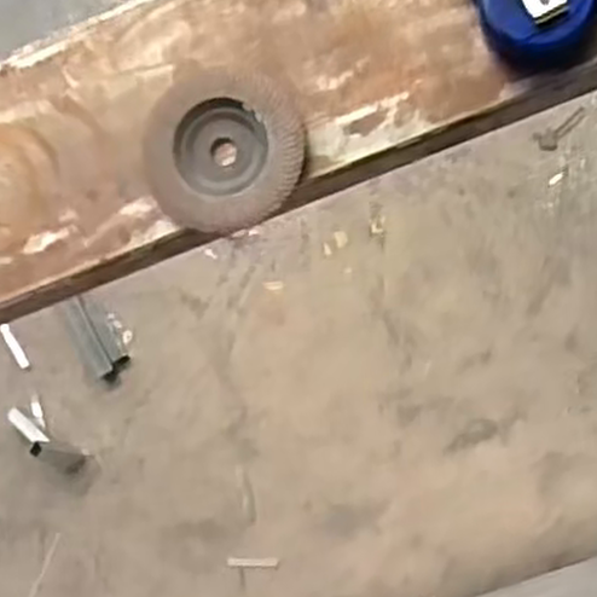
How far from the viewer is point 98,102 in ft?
1.950

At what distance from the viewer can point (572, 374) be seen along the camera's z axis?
118.2cm

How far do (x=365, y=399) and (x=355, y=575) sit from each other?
22.4 centimetres

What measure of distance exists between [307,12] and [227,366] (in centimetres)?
73.1

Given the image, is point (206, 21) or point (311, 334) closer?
point (206, 21)

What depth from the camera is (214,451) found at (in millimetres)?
1249

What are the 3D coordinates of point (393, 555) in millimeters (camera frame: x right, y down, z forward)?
(120, 324, 1183)

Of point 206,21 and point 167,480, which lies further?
point 167,480

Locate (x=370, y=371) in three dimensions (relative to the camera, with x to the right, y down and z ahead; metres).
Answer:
(0.093, 0.094, 1.219)

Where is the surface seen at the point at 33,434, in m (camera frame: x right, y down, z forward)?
(-0.350, 0.180, 1.248)

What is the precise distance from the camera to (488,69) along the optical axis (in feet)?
1.824

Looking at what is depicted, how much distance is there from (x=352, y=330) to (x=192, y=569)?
0.377 meters

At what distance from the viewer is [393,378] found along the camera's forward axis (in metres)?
1.212

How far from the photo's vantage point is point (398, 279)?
1.224m

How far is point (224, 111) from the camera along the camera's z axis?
56.9cm

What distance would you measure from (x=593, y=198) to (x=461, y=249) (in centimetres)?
17.5

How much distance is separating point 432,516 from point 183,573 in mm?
335

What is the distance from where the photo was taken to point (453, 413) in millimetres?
1199

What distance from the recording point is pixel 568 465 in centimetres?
116.8

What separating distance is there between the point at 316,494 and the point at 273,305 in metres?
0.253
